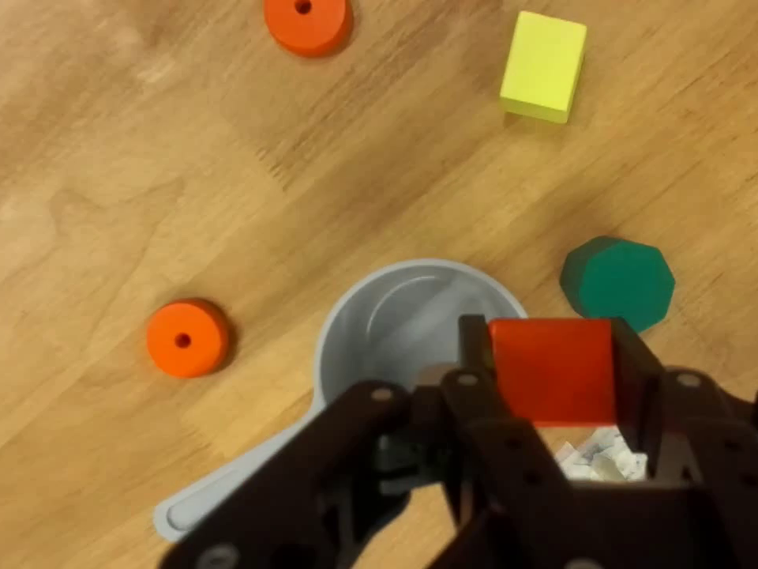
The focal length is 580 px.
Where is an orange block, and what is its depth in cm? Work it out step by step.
Position in the image: (553, 379)
Endpoints: (551, 319), (554, 426)
Span in the image = √((554 - 551)² + (426 - 319)²) = 107 px
Real span ≈ 2.9 cm
Distance from the camera = focal length · real span / span in the image = 580 · 2.9 / 107 = 15.7 cm
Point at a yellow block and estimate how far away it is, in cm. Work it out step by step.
Position in the image: (544, 65)
Endpoints: (507, 59), (579, 76)
Span in the image = √((579 - 507)² + (76 - 59)²) = 74 px
Real span ≈ 3.0 cm
Distance from the camera = focal length · real span / span in the image = 580 · 3.0 / 74 = 23.5 cm
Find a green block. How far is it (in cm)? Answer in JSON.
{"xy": [628, 285], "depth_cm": 23.1}
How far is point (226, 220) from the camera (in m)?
0.272
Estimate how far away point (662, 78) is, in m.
0.259
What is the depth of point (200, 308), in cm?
26.7
